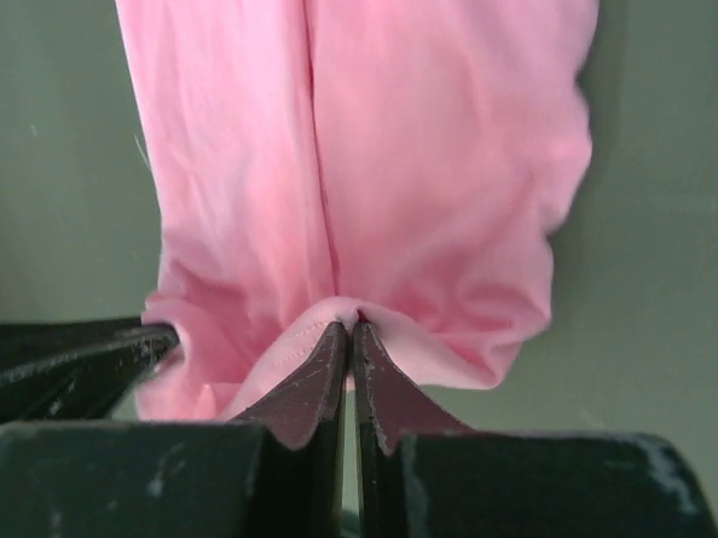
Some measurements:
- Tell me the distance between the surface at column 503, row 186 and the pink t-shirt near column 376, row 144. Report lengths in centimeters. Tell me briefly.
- Best guess: 5.4 centimetres.
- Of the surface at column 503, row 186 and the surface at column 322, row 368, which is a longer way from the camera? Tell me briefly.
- That would be the surface at column 503, row 186.
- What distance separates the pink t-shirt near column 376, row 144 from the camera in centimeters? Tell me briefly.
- About 19.4 centimetres.
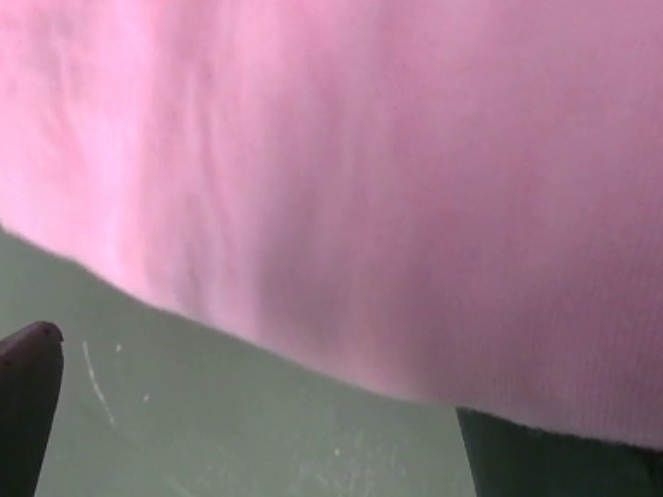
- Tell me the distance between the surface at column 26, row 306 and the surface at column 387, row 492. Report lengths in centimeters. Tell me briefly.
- Best guess: 18.3 centimetres.
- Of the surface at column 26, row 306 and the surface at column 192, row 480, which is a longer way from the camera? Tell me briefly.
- That would be the surface at column 26, row 306.
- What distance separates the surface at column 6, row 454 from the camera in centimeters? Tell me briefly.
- About 11.2 centimetres.
